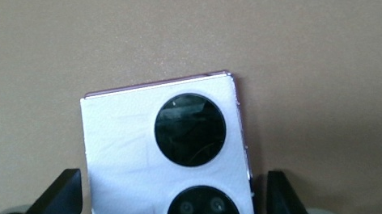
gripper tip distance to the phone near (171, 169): 2.9 centimetres.
